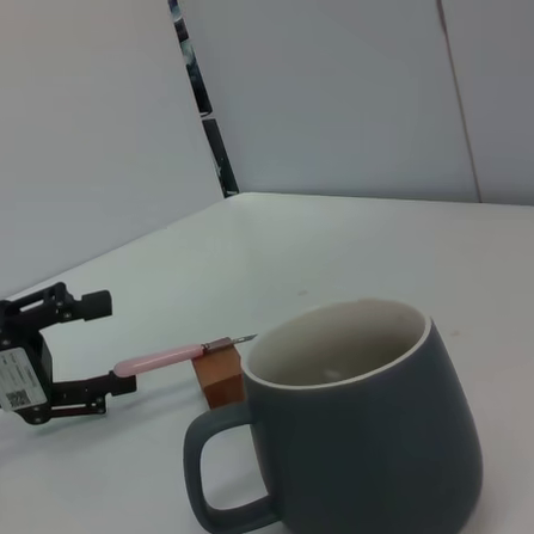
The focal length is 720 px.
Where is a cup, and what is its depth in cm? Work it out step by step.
Pixel: (356, 415)
Edges: (185, 477), (469, 410)
Span in the image = √((469 - 185)² + (477 - 410)²) = 292 px
Real span ≈ 12.5 cm
Depth = focal length × real span / span in the image = 720 × 12.5 / 292 = 30.8 cm
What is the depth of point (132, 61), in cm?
91.9
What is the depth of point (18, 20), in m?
0.845
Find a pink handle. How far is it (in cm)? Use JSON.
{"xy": [147, 363], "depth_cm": 48.7}
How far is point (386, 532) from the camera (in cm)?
29.8
